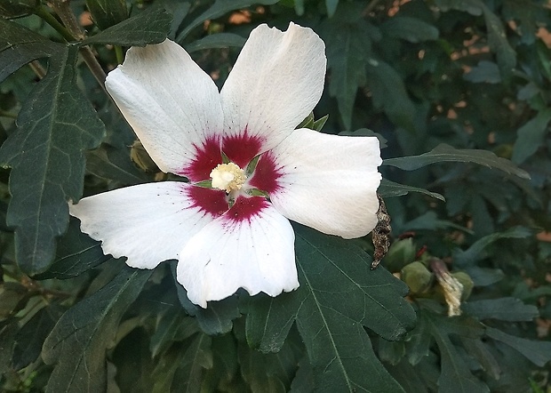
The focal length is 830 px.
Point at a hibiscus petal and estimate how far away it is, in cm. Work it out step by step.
Location: (146, 220)
Endpoints: (82, 226), (226, 204)
Apparent size = √((226 − 82)² + (226 − 204)²) = 146 px
Actual size ≈ 4.3 cm
Distance from the camera = focal length × actual size / apparent size = 830 × 4.3 / 146 = 24.4 cm
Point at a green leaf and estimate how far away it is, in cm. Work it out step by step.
Location: (458, 157)
Endpoints: (383, 161), (529, 175)
Apparent size = √((529 − 383)² + (175 − 161)²) = 147 px
Actual size ≈ 4.9 cm
Distance from the camera = focal length × actual size / apparent size = 830 × 4.9 / 147 = 27.7 cm
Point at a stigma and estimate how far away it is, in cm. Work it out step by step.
Location: (227, 177)
Endpoints: (211, 176), (246, 178)
Apparent size = √((246 − 211)² + (178 − 176)²) = 35 px
Actual size ≈ 1.1 cm
Distance from the camera = focal length × actual size / apparent size = 830 × 1.1 / 35 = 26.1 cm
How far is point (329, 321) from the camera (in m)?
0.263
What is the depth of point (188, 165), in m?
0.262
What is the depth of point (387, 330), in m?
0.262
